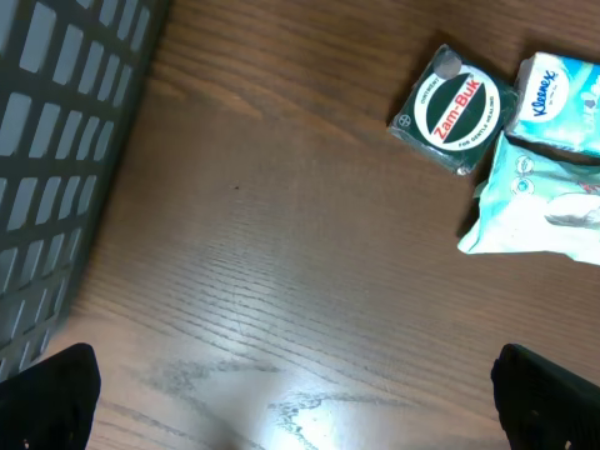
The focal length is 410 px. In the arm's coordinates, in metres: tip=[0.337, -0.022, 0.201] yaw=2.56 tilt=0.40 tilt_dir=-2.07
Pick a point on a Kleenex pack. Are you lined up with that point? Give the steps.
Kleenex pack: pixel (581, 98)
Going straight down, the gripper lands at: (300, 254)
Offset right in the image ≈ 0.179 m
Offset up in the image ≈ 0.108 m
Image right, in the arm's axes = (cos(yaw), sin(yaw)) = (cos(2.56), sin(2.56)) = (-0.836, 0.549)
Image up, in the arm's axes = (-sin(yaw), cos(yaw)) = (-0.549, -0.836)
Move = offset right × image right + offset up × image up = 0.179 × (-0.836, 0.549) + 0.108 × (-0.549, -0.836) = (-0.209, 0.008) m
Goal = tip + move = (0.337, -0.022) + (-0.209, 0.008) = (0.128, -0.014) m
Distance to move = √((-0.209)² + 0.008²) = 0.209 m
Lined up (within 0.02 m)? 0.209 ≥ 0.02, so no
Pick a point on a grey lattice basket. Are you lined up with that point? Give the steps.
Grey lattice basket: pixel (18, 70)
Going straight down, the gripper lands at: (300, 254)
Offset right in the image ≈ -0.108 m
Offset up in the image ≈ 0.088 m
Image right, in the arm's axes = (cos(yaw), sin(yaw)) = (cos(2.56), sin(2.56)) = (-0.836, 0.549)
Image up, in the arm's axes = (-sin(yaw), cos(yaw)) = (-0.549, -0.836)
Move = offset right × image right + offset up × image up = -0.108 × (-0.836, 0.549) + 0.088 × (-0.549, -0.836) = (0.042, -0.133) m
Goal = tip + move = (0.337, -0.022) + (0.042, -0.133) = (0.379, -0.155) m
Distance to move = √(0.042² + (-0.133)²) = 0.139 m
Lined up (within 0.02 m)? 0.139 ≥ 0.02, so no
